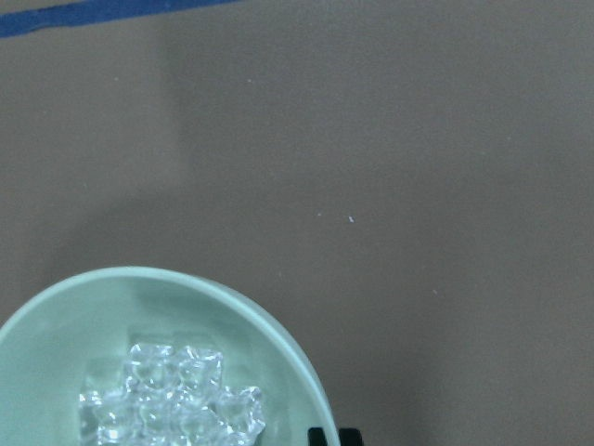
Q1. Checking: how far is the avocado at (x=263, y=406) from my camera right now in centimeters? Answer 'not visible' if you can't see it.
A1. not visible

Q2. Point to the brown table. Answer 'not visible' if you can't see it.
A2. (x=418, y=186)

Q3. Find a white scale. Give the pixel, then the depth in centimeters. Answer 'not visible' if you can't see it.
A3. not visible

